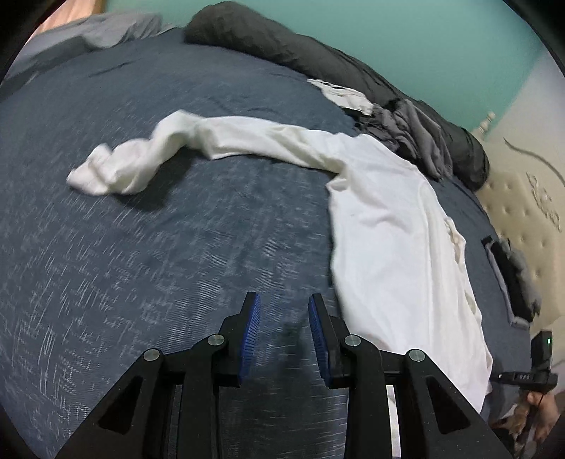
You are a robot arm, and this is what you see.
Along the camera's viewing axis, point 362,122 is 51 cm out.
Of point 225,143 and point 277,60, the more remote from the camera is point 277,60.
Relative to the camera, point 415,89 is deeper than point 345,90 by 13 cm.
